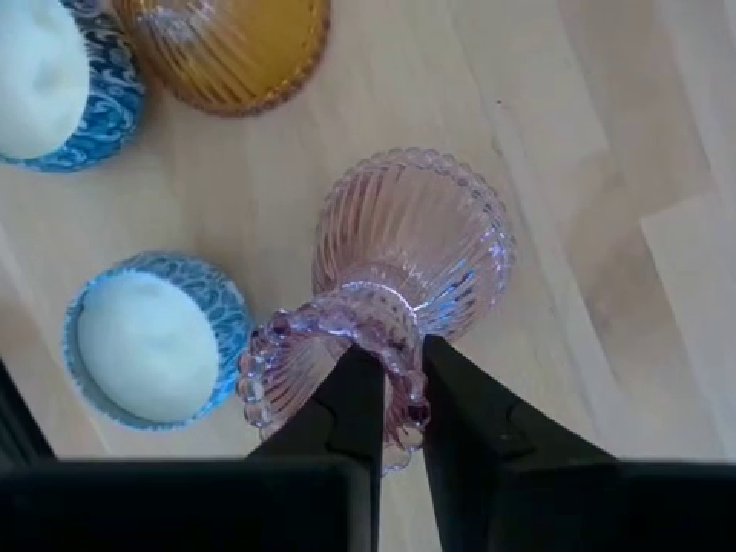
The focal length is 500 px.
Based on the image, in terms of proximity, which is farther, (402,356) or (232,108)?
(232,108)

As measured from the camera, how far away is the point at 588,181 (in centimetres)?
30.5

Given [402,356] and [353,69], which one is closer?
[402,356]

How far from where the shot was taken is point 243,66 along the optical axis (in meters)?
0.156

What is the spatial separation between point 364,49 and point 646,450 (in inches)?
12.51

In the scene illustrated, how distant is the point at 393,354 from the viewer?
0.092 meters

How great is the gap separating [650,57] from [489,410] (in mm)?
296

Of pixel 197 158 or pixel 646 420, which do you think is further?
pixel 646 420

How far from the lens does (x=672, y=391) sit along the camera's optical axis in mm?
326

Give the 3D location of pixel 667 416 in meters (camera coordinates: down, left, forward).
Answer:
(0.092, -0.197, 0.330)

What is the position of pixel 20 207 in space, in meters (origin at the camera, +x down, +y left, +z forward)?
(-0.050, 0.252, 0.352)

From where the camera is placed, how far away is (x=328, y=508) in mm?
34

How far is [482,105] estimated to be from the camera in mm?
169

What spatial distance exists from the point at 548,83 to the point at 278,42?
198mm

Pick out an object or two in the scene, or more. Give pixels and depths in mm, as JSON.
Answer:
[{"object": "amber holder", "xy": [229, 45], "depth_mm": 148}]

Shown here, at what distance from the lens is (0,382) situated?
38.4 centimetres

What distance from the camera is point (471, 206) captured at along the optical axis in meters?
0.128

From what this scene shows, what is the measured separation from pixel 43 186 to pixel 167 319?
8.4 centimetres
